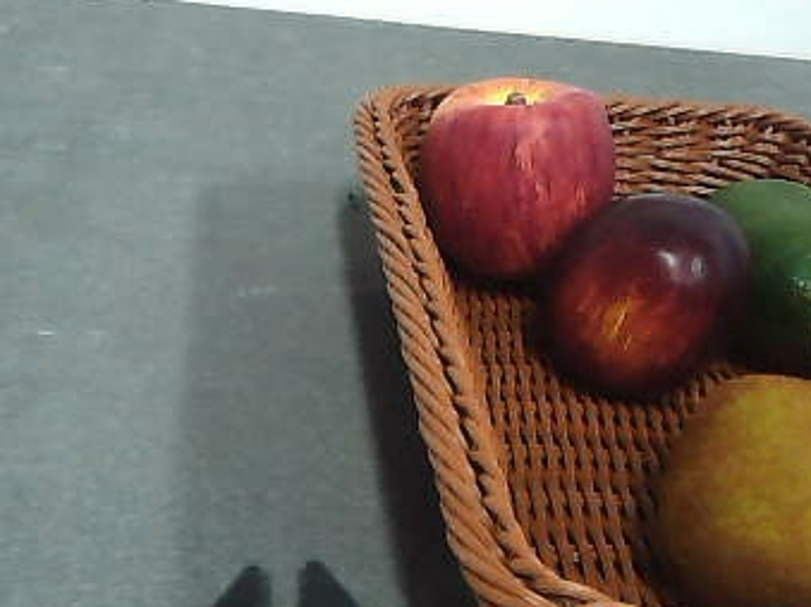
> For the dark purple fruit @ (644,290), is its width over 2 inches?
Yep
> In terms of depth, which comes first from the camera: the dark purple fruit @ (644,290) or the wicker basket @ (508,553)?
Closer: the wicker basket
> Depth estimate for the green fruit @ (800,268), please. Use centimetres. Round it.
35 centimetres or so.
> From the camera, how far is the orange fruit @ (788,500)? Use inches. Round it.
10 inches or so.
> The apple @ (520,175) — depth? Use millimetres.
It's roughly 367 millimetres from the lens.
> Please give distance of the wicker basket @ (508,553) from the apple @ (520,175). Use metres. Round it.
About 0.18 metres.
